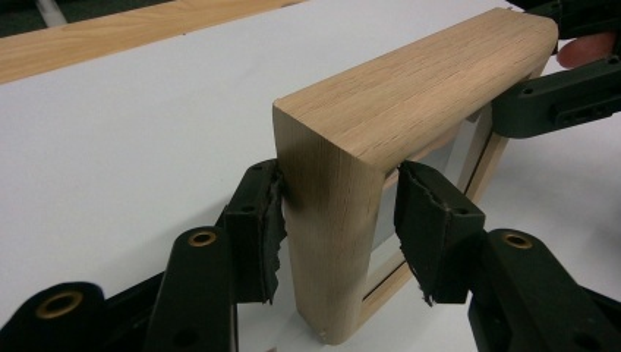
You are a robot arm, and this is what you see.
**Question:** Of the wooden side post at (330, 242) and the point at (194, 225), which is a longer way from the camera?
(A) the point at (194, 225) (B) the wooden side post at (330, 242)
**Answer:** A

